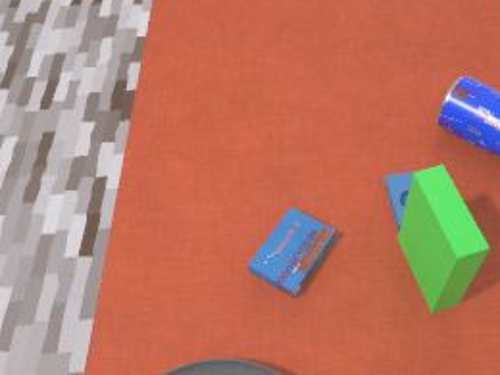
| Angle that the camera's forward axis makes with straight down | 34 degrees |
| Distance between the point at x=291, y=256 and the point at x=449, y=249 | 0.17 m |
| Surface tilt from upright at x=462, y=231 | 90 degrees |
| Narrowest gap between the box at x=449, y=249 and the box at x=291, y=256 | 0.07 m |
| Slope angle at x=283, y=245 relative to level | 0 degrees |
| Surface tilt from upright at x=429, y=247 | 0 degrees |
